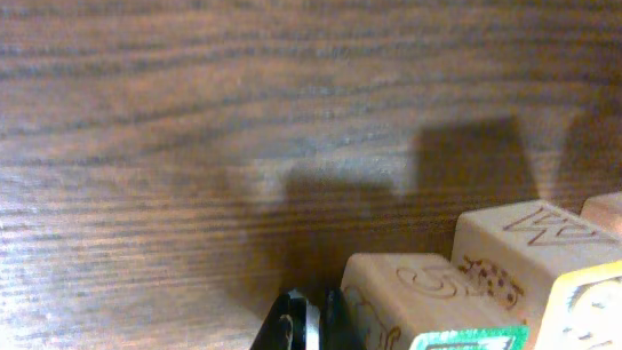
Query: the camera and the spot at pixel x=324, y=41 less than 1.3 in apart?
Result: No
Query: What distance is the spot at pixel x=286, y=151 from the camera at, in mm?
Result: 83 mm
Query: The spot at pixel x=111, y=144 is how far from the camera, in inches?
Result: 2.8 in
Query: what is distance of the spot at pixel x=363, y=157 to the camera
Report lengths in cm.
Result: 8.9 cm
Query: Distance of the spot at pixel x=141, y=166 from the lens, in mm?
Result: 74 mm
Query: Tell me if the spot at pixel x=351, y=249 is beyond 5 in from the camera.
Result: No
